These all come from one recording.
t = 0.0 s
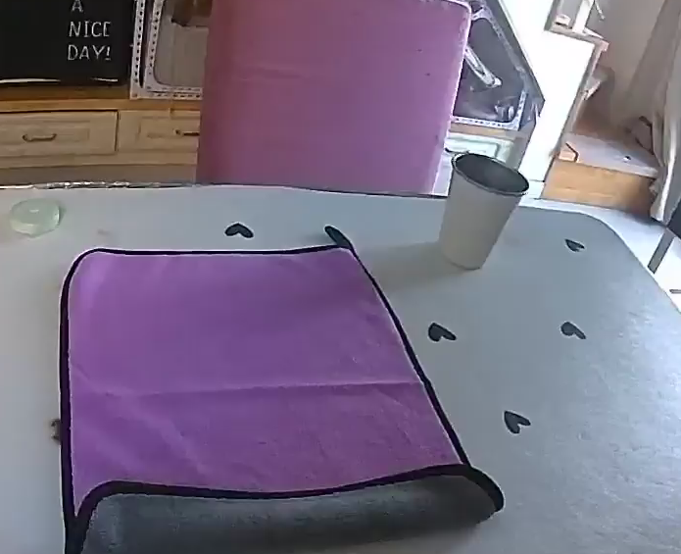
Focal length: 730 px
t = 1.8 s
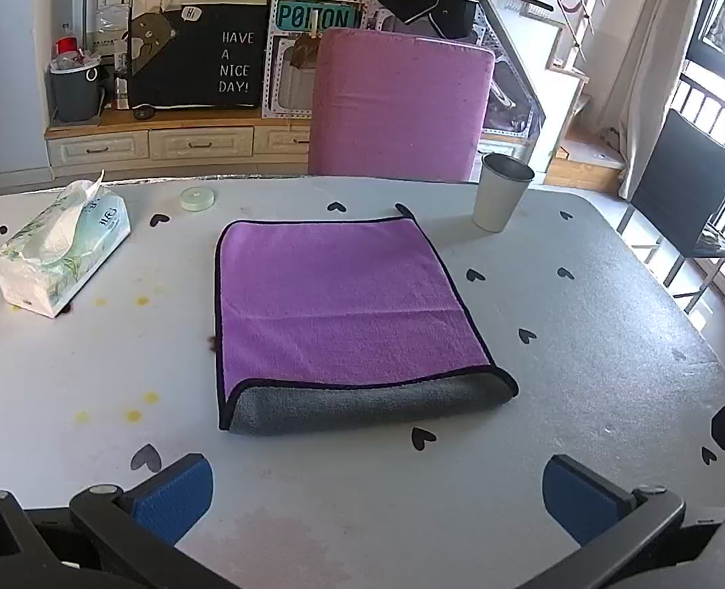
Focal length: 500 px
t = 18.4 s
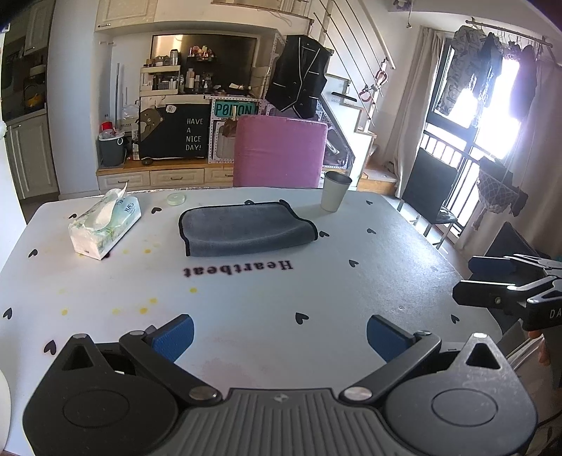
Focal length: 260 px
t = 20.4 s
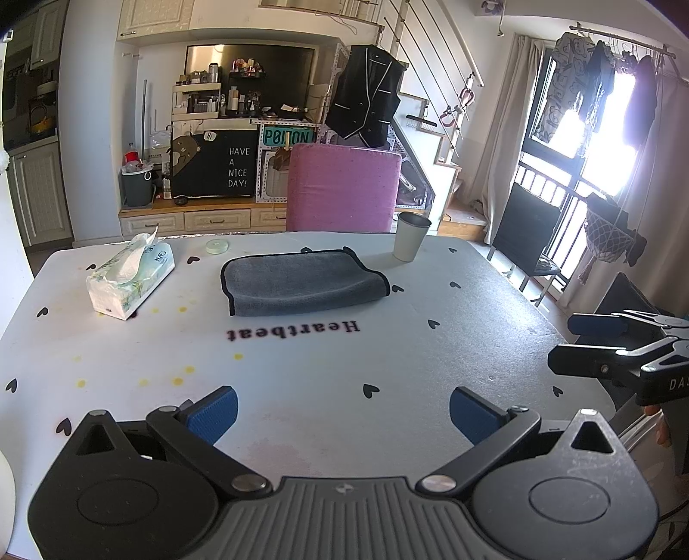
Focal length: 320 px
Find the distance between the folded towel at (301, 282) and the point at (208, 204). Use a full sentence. Measured point to point, the folded towel at (301, 282) and the point at (208, 204) are 179cm apart.
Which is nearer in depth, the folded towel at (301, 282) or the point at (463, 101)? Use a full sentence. In the comparison between the folded towel at (301, 282) and the point at (463, 101), the closer to the camera is the folded towel at (301, 282).
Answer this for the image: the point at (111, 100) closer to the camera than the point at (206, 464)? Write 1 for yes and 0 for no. 0
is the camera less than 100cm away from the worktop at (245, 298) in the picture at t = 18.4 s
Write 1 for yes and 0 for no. 1
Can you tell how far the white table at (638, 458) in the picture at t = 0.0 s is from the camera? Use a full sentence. The camera's distance to the white table at (638, 458) in the picture at t = 0.0 s comes out to 59cm.
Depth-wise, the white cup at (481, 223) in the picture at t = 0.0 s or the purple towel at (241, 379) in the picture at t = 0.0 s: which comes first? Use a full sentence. The white cup at (481, 223) in the picture at t = 0.0 s and the purple towel at (241, 379) in the picture at t = 0.0 s differ in depth, and the closer of them is the purple towel.
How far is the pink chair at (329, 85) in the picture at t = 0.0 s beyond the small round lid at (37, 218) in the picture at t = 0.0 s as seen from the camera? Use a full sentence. Along the depth axis, the pink chair at (329, 85) in the picture at t = 0.0 s lies beyond the small round lid at (37, 218) in the picture at t = 0.0 s by 138cm.
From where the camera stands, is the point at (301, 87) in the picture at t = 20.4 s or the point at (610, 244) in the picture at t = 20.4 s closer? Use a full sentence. In the depth comparison of the point at (301, 87) in the picture at t = 20.4 s and the point at (610, 244) in the picture at t = 20.4 s, the closer one is the point at (610, 244) in the picture at t = 20.4 s.
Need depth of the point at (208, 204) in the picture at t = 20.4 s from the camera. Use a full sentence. The point at (208, 204) in the picture at t = 20.4 s has a depth from the camera of 200cm.
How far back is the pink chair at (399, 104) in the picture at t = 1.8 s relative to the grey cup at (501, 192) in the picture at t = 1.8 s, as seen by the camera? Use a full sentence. Measured from the camera, the pink chair at (399, 104) in the picture at t = 1.8 s sits behind the grey cup at (501, 192) in the picture at t = 1.8 s by 125cm.
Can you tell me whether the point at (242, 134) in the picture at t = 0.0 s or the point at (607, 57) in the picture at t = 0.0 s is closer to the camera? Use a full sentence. Of the two, the point at (242, 134) in the picture at t = 0.0 s and the point at (607, 57) in the picture at t = 0.0 s, the one nearest the camera is the point at (242, 134) in the picture at t = 0.0 s.
